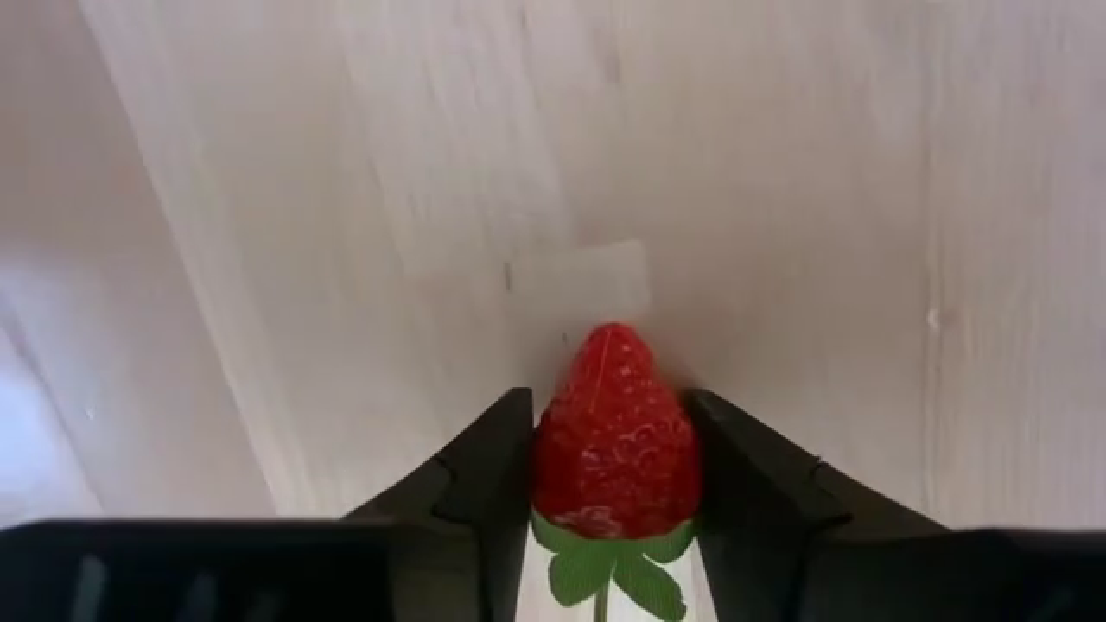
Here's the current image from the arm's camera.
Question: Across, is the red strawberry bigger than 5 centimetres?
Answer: no

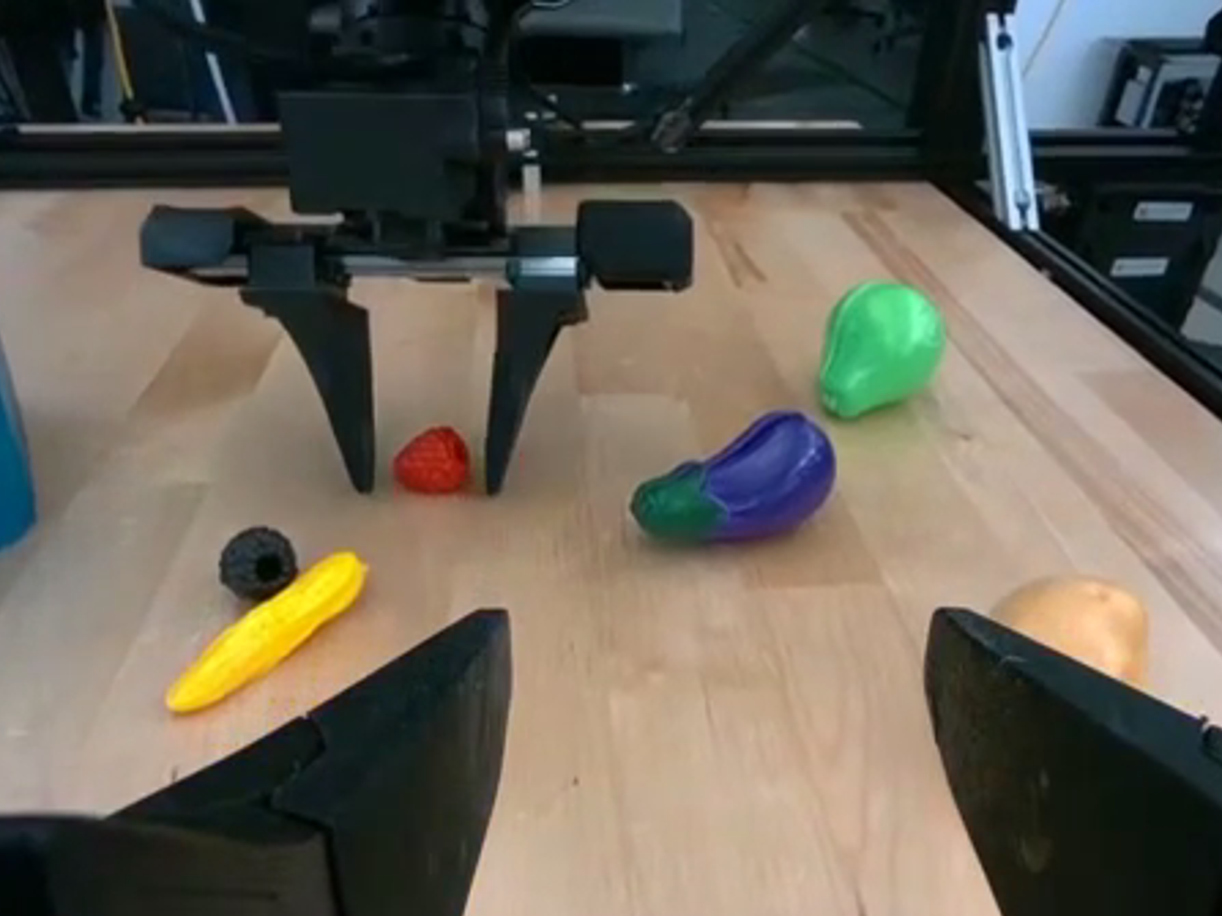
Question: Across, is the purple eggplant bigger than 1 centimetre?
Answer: yes

